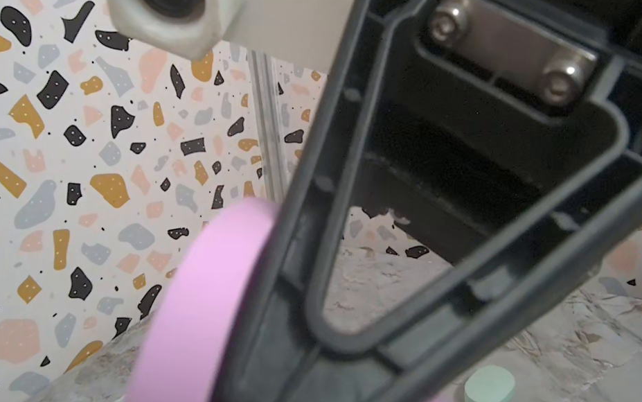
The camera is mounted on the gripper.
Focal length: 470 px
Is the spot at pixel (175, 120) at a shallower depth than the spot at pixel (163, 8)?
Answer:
nope
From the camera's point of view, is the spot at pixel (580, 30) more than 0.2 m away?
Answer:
nope
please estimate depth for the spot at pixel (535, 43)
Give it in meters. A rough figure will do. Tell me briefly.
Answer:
Somewhere near 0.08 m.
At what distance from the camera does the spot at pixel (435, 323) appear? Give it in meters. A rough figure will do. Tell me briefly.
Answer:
It's about 0.06 m away.
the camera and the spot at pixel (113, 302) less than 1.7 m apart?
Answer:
yep
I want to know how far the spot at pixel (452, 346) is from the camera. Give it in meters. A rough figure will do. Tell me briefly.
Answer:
I'd estimate 0.06 m.
